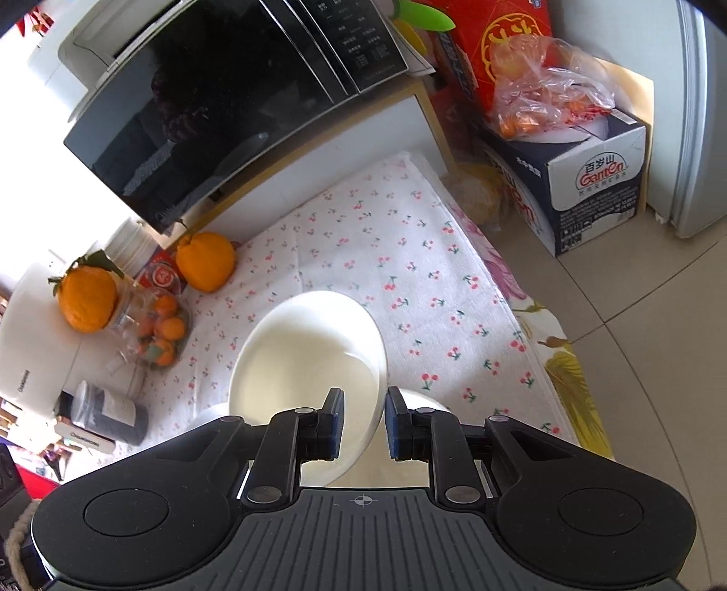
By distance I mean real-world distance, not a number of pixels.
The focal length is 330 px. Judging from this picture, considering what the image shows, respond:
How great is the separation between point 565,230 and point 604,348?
0.769 feet

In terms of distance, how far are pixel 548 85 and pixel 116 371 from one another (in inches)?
33.68

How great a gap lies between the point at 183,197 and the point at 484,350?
0.454 metres

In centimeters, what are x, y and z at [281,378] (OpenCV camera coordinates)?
(-4.8, 3.7, 18.9)

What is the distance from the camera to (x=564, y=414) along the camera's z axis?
0.214m

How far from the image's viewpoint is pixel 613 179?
467 millimetres

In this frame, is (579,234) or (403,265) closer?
(403,265)

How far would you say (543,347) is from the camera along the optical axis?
248 millimetres

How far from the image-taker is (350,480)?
265 millimetres

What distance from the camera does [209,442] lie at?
0.246 ft

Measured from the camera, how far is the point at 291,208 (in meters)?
0.548

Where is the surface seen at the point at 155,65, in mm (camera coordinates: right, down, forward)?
(-265, -314, 279)

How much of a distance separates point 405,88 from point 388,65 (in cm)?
8.0

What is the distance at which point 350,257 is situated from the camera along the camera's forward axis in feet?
1.349

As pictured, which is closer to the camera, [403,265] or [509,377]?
[509,377]

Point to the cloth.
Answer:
[409, 273]

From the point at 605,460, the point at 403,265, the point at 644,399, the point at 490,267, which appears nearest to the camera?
the point at 605,460

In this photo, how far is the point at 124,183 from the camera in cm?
38.3
